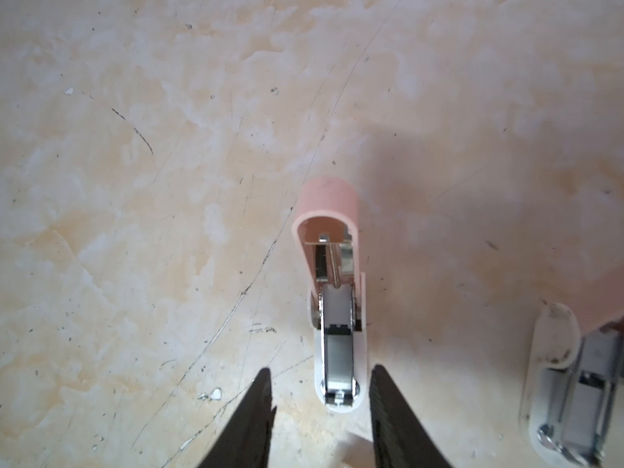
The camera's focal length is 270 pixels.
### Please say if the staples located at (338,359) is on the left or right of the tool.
right

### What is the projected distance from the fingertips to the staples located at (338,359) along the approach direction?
2.8 cm

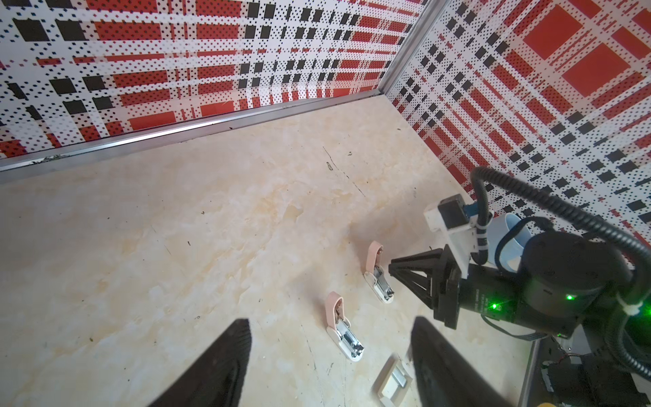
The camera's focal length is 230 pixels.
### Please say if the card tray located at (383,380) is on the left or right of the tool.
right

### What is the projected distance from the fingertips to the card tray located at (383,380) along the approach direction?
13.6 cm

